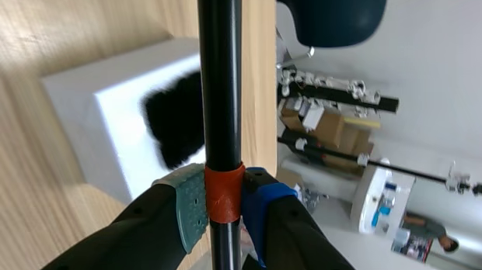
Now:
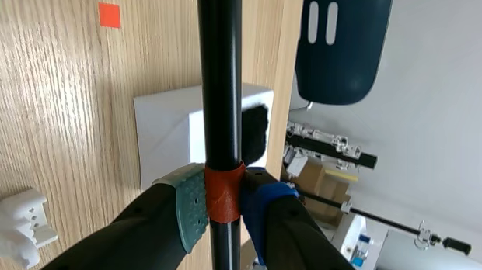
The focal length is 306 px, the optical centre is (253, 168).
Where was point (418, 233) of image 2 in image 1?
[444, 181]
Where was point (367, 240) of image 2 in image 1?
[393, 187]
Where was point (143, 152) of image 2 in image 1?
[73, 142]
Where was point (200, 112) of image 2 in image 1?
[112, 87]
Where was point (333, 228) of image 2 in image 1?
[356, 178]
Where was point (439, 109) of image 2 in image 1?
[469, 35]
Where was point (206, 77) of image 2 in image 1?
on the gripper
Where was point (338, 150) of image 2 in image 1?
[355, 96]
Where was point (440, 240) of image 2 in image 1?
[469, 187]
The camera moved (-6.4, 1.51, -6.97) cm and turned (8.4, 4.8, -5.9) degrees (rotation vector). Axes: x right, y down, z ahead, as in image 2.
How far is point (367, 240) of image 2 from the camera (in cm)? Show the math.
Same point in image 1: (393, 187)
Lens distortion: small
Corrected for the turn = (393, 187) rotated by (-8.4, -4.8, 5.9) degrees = (361, 244)
Disparity in x = 361 - 367 = -6 px, too small to triangulate
Depth ≈ 235.1 cm
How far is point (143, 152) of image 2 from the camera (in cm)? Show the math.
Same point in image 1: (73, 142)
Lens distortion: small
Corrected for the turn = (73, 142) rotated by (-8.4, -4.8, 5.9) degrees = (39, 166)
Disparity in x = 39 - 143 = -104 px
Pixels from centre = 39 - 253 = -214 px
Depth = (focal length · move right - pixels from centre · move ahead) / disparity = (306 · (-6.4) - (-214) · (-6.97)) / (-104) = (-1958.4 - 1491.58) / (-104) = -3449.98 / (-104) = 33.2 cm
